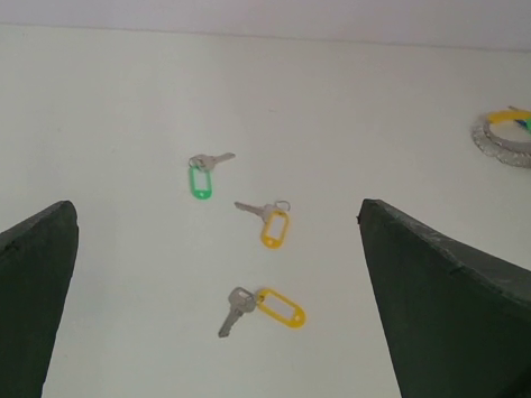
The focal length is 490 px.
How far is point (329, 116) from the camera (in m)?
0.660
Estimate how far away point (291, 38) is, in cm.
77.7
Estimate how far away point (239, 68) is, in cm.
70.1
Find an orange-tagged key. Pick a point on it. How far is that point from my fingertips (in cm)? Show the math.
Where the fingertips would meet: pixel (218, 210), depth ≈ 14.9 cm
Orange-tagged key: pixel (275, 306), depth ≈ 45.3 cm
Ahead = object depth - fingertip depth = 45.3 - 14.9 = 30.4 cm
Right of the fingertips ≈ 4.9 cm
Down from the fingertips ≈ 12.6 cm
Total distance = √(ahead² + right² + down²) = √(30.4² + 4.9² + 12.6²) = 33.3 cm
